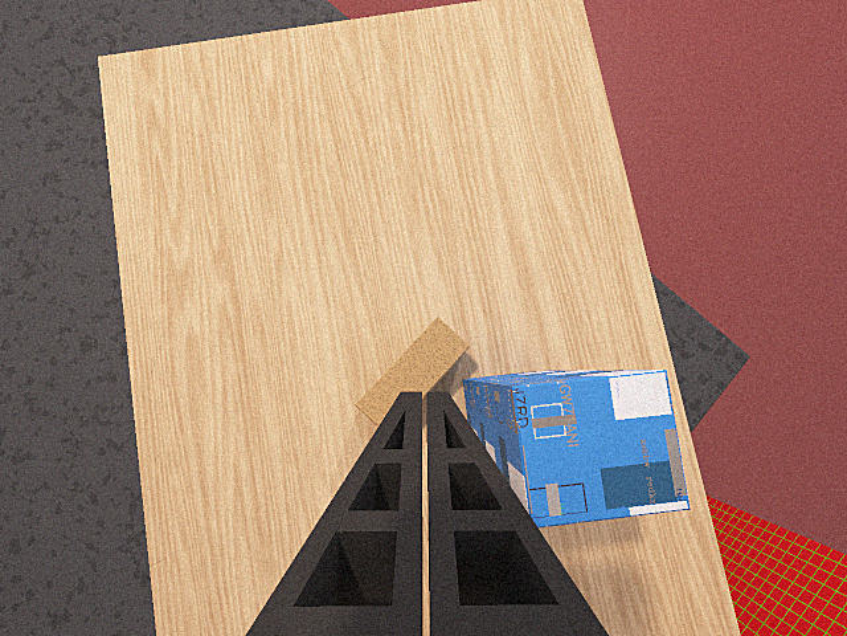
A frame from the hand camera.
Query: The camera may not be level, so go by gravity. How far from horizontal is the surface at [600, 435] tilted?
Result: 0°.
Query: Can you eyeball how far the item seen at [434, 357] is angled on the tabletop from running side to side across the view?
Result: 47°.
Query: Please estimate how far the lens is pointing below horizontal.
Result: 83°.
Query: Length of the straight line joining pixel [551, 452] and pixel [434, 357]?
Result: 0.127 m.
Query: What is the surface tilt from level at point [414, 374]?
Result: 0°.
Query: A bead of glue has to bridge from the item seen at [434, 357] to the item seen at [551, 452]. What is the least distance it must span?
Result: 0.013 m.
